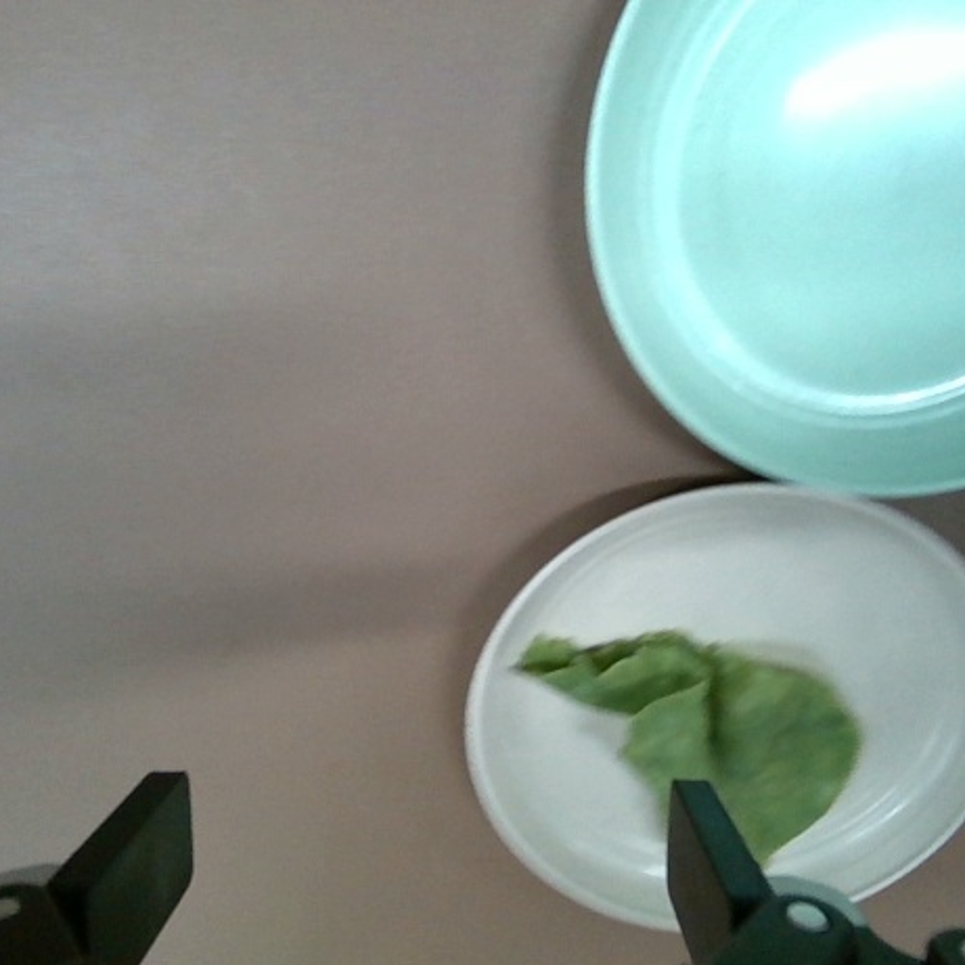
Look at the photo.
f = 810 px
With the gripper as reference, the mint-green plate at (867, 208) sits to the right.
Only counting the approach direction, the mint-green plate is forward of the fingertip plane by 4 inches.
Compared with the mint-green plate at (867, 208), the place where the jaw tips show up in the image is lower.
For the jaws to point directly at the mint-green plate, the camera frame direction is up.
